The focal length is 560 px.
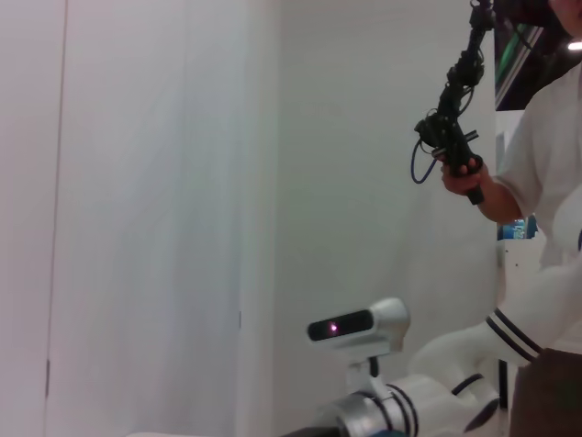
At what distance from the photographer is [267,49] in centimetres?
168.4

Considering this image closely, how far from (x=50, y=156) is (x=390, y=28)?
1.46 metres

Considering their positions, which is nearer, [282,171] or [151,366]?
[151,366]

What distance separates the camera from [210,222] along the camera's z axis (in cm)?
120.8

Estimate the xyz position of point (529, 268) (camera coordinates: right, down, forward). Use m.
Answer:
(0.723, 0.152, 1.721)

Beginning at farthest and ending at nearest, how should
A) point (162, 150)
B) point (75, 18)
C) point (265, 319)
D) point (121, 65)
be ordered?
point (265, 319) > point (162, 150) > point (121, 65) > point (75, 18)

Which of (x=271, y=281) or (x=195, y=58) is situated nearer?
(x=195, y=58)

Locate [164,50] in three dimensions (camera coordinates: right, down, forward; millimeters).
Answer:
(-220, -294, 979)

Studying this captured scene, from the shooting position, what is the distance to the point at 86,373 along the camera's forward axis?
756 millimetres

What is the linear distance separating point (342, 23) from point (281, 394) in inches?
48.72

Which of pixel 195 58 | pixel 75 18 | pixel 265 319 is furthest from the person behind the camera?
pixel 265 319

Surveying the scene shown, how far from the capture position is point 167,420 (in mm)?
1007

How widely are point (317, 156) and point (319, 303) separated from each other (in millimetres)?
483

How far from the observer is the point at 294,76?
6.174 feet

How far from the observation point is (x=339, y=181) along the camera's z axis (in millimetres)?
1838

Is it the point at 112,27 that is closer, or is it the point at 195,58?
the point at 112,27

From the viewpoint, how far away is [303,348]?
1798 mm

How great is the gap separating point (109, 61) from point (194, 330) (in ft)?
1.82

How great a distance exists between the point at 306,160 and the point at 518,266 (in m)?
0.74

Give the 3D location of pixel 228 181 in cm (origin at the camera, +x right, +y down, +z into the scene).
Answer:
(-14.9, -8.8, 131.9)

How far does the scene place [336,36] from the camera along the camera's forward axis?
6.186 feet

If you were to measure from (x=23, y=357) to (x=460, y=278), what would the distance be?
4.643 ft

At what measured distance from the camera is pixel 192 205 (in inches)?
43.39
